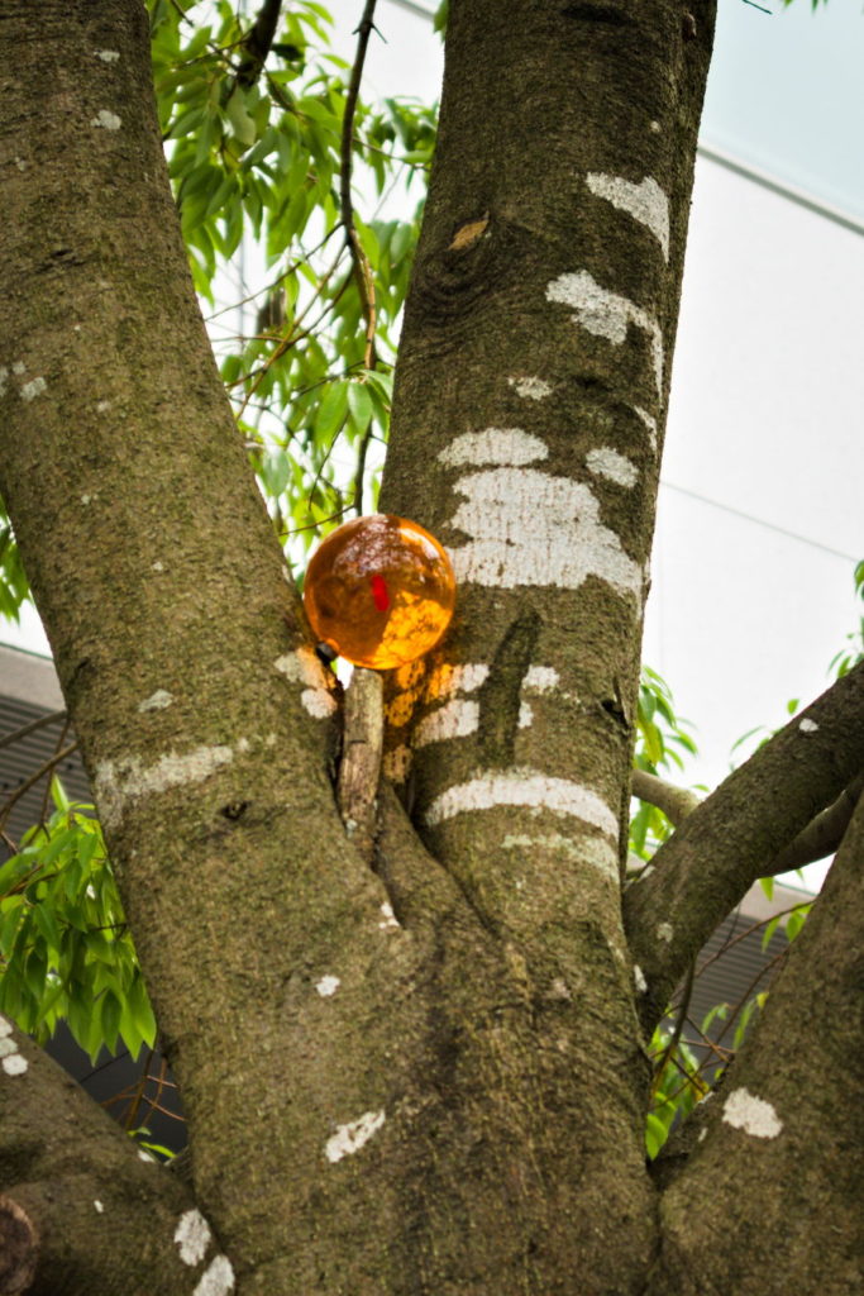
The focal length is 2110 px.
In camera coordinates, the orange glass ball has a depth of 1.036m.
In reality, the tree branch at (361, 760) is 0.017m wide.
The estimated width of the orange glass ball is 0.075m.
A ruler laid along the tree branch at (361, 760) would read about 0.087m.
